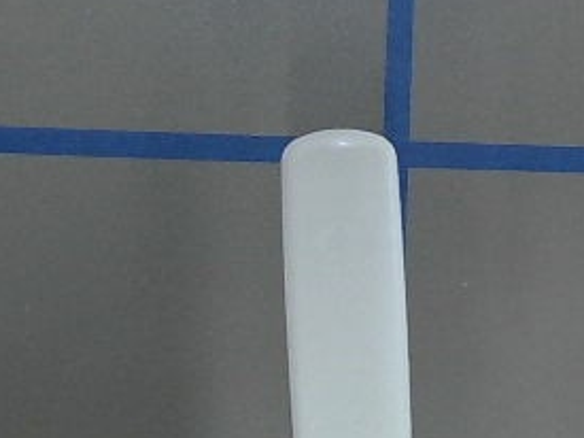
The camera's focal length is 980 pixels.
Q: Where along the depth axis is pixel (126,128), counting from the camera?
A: about 37.5 centimetres
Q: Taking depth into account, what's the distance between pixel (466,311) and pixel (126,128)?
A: about 14.4 centimetres
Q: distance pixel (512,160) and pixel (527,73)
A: about 3.3 centimetres
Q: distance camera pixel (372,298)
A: about 30.8 centimetres
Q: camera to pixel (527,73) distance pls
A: about 37.2 centimetres
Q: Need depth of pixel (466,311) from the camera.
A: about 36.3 centimetres
